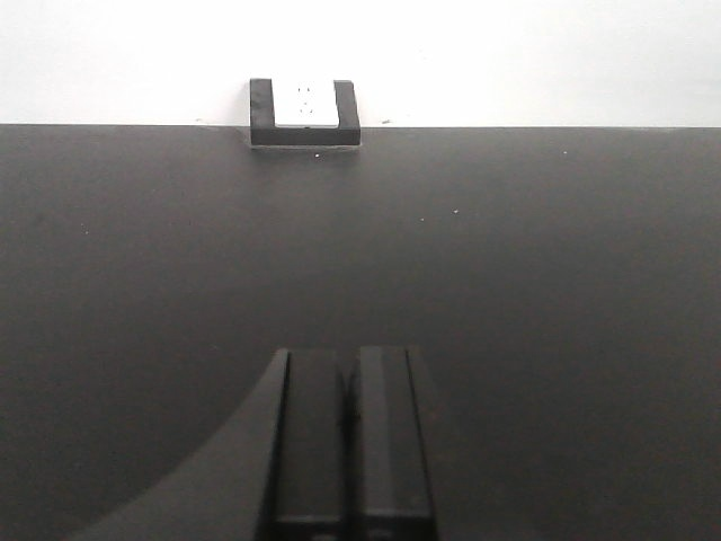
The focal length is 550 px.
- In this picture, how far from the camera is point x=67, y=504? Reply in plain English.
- Maybe 263 mm.
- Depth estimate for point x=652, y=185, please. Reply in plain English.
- Maybe 686 mm.
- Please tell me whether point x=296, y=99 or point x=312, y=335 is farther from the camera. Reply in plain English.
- Farther: point x=296, y=99
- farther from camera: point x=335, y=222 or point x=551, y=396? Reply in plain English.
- Point x=335, y=222 is the more distant one.
